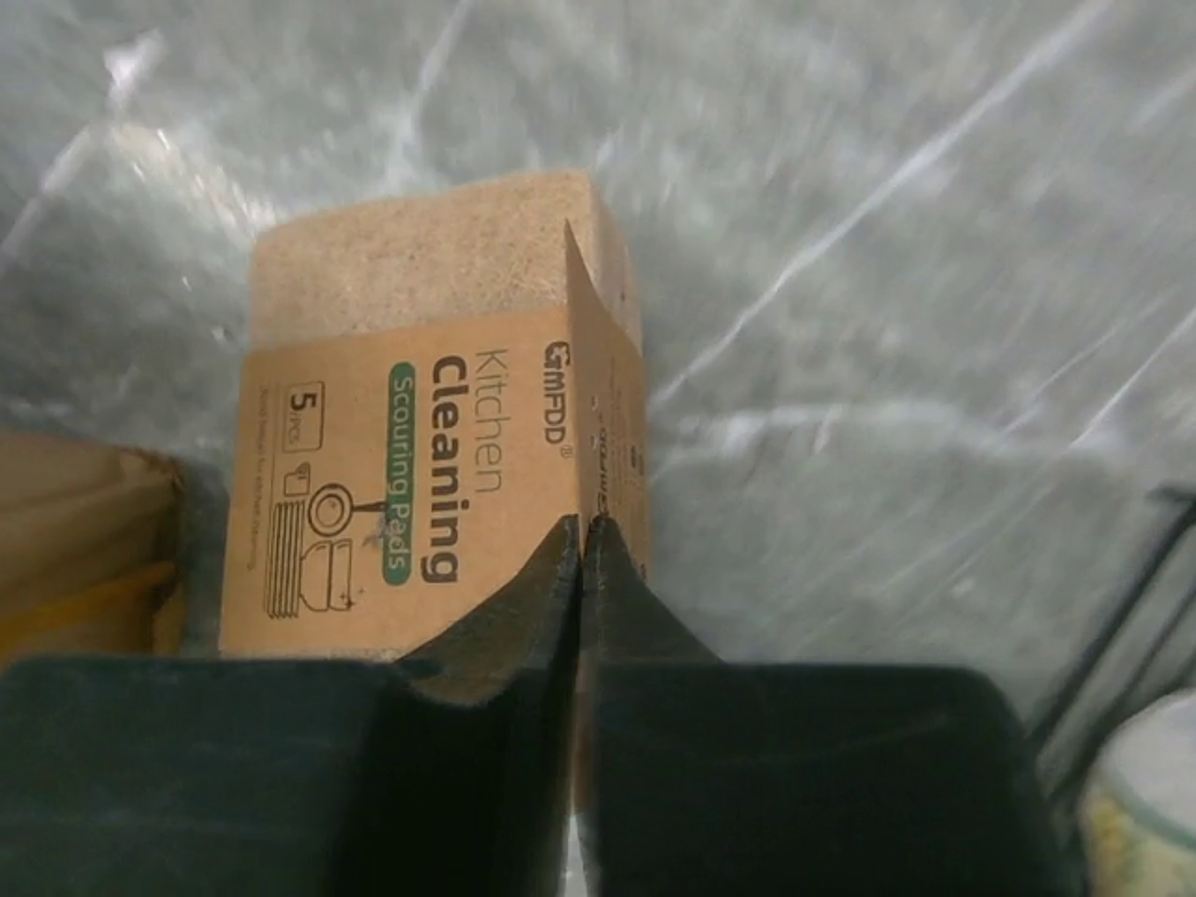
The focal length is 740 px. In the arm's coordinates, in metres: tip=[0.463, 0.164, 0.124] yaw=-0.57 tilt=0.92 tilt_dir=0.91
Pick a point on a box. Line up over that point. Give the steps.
Box: at (413, 456)
Spot straight below the gripper: (567, 509)
Offset right in the picture ≈ -0.038 m
Offset up in the picture ≈ 0.016 m
Picture right, in the arm's axes = (cos(yaw), sin(yaw)) = (cos(-0.57), sin(-0.57)) = (0.842, -0.540)
Picture up, in the arm's axes = (-sin(yaw), cos(yaw)) = (0.540, 0.842)
Move = offset right × picture right + offset up × picture up = -0.038 × (0.842, -0.540) + 0.016 × (0.540, 0.842) = (-0.023, 0.034) m
Goal = tip + move = (0.463, 0.164) + (-0.023, 0.034) = (0.440, 0.198) m
Length of the move = √((-0.023)² + 0.034²) = 0.041 m
Lined up to begin with (within 0.02 m)? 0.041 ≥ 0.02, so no
